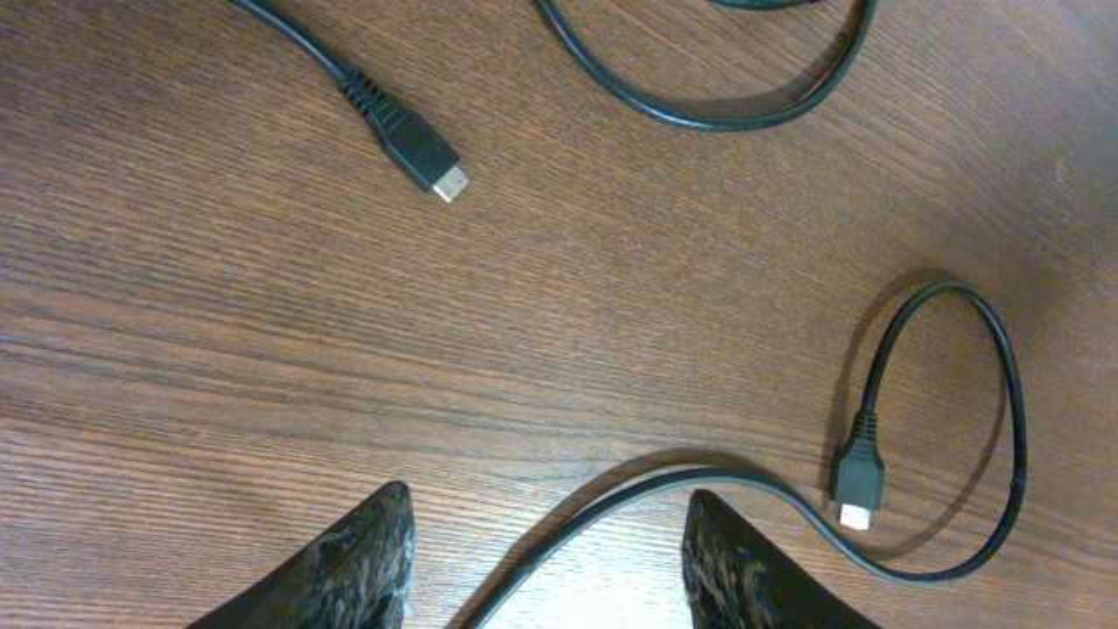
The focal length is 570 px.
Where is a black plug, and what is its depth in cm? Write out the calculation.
Pixel: (860, 465)
Edges: (857, 414), (857, 528)
Apparent span = 528 - 414 = 114 px
Real span ≈ 5.3 cm
Depth = focal length × real span / apparent span = 570 × 5.3 / 114 = 26.5 cm
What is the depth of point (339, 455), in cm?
17.3
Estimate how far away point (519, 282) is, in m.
0.19
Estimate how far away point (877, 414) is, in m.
0.27
